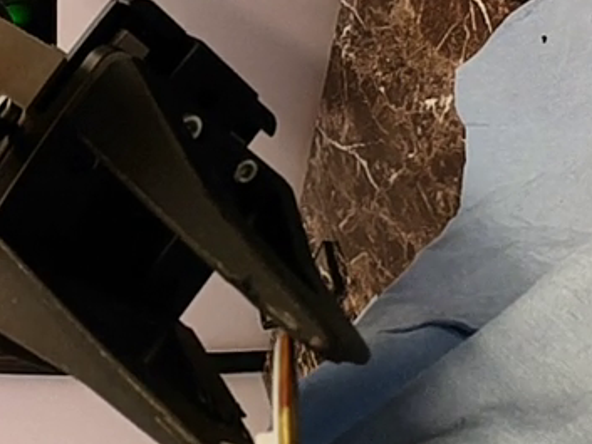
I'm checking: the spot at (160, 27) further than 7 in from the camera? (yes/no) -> No.
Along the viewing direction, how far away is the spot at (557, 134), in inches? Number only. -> 12.6
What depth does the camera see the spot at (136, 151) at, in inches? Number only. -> 4.4
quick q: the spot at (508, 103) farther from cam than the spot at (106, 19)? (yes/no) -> Yes.
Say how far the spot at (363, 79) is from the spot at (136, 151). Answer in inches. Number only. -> 21.3
